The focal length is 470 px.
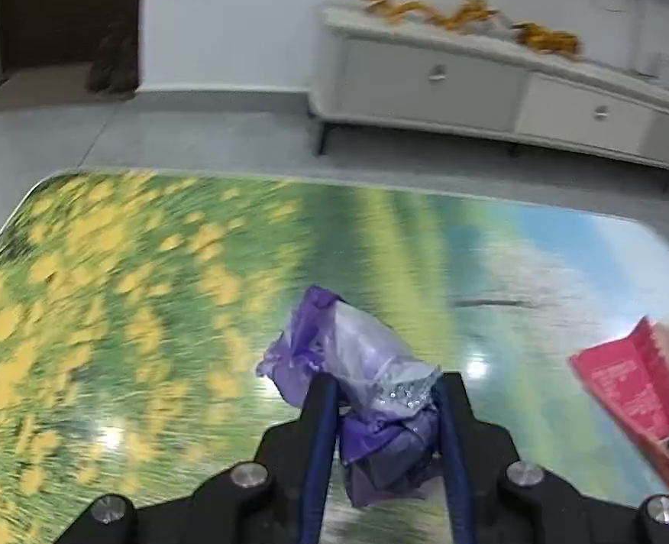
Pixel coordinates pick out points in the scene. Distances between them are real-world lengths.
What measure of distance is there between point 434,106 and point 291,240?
1168 mm

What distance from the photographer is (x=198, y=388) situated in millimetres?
224

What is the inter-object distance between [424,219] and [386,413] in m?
0.259

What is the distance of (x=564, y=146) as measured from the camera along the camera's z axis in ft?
4.817

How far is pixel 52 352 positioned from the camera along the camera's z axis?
0.738 ft

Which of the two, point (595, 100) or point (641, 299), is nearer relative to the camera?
point (641, 299)

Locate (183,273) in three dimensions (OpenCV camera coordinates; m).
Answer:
(-0.095, 0.001, 0.283)

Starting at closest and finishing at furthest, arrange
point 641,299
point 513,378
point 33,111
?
point 513,378, point 641,299, point 33,111

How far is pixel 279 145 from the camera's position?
141.8 centimetres

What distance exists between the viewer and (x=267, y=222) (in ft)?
1.082

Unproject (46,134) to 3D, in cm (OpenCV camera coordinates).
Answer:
(-102.3, -46.5, 136.7)

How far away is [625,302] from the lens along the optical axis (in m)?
0.310

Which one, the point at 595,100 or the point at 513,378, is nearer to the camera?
the point at 513,378

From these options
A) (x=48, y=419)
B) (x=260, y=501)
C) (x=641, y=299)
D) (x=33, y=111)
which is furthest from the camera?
(x=33, y=111)

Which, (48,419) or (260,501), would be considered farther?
(48,419)

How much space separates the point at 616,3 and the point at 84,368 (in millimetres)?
1983

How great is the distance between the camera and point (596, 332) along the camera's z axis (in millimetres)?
282

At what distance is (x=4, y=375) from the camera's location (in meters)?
0.208

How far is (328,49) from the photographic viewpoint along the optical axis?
1.249 meters

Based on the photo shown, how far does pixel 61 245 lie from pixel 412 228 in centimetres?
25.7

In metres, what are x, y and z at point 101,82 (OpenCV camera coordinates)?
(-0.967, -0.753, 1.624)

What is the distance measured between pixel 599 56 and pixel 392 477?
1957 millimetres

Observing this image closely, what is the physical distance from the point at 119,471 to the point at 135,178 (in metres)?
0.245
